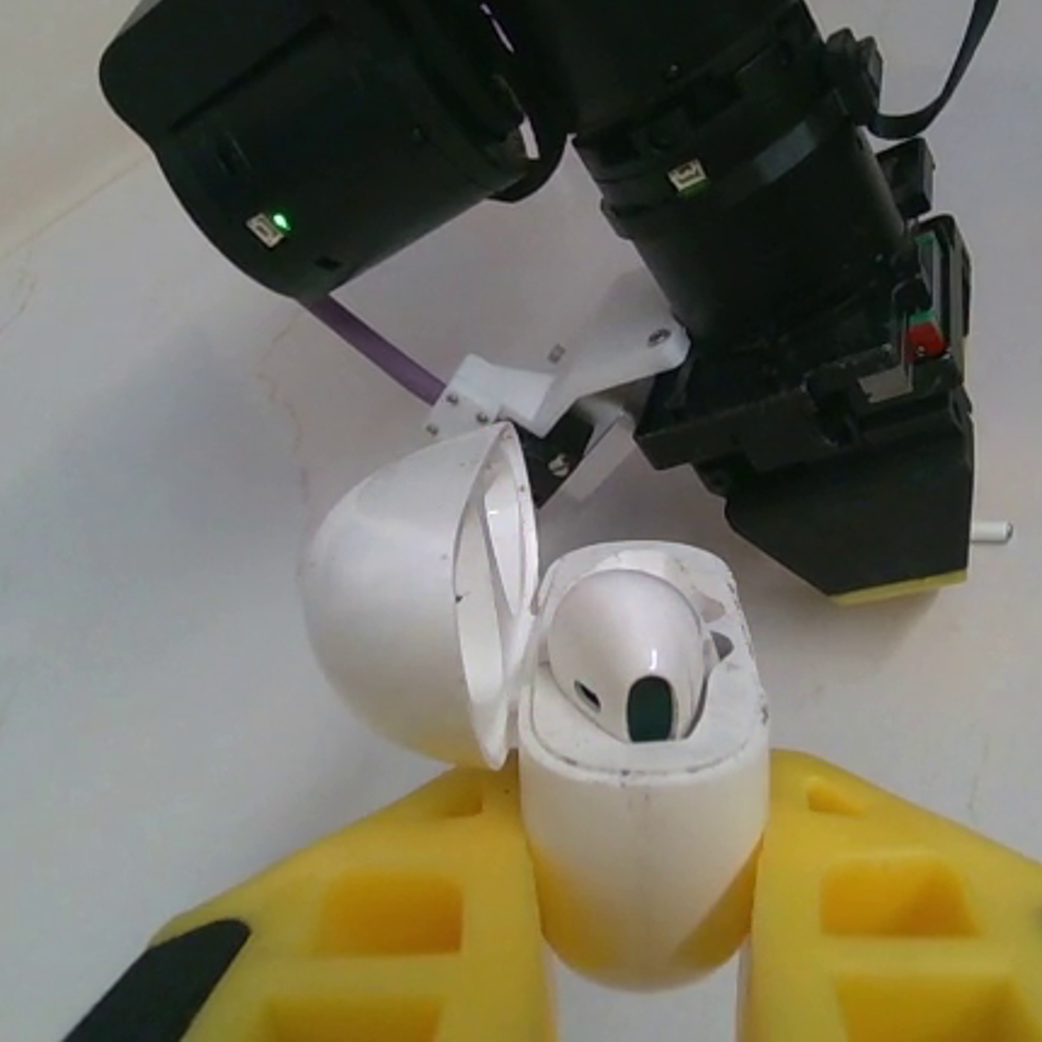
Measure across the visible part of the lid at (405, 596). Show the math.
Real size ≈ 1.9 cm
Edges: (304, 596), (531, 596)
Size in the image = 531 - 304 = 227 px
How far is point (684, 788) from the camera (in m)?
0.067
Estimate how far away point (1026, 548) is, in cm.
27.2
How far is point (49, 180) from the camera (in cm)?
57.2
